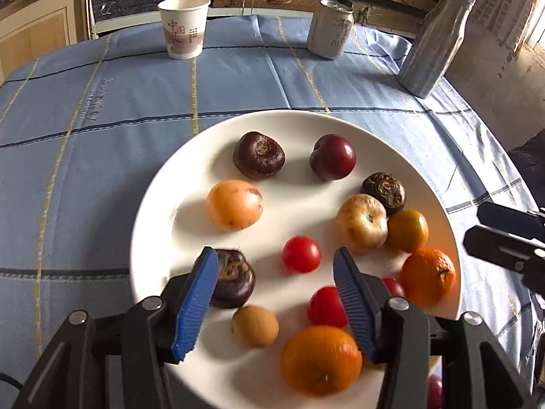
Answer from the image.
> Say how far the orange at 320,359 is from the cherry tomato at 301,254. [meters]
0.070 m
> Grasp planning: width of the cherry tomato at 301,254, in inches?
1.0 in
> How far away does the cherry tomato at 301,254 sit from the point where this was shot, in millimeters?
168 mm
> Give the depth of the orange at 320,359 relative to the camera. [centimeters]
11.5 cm
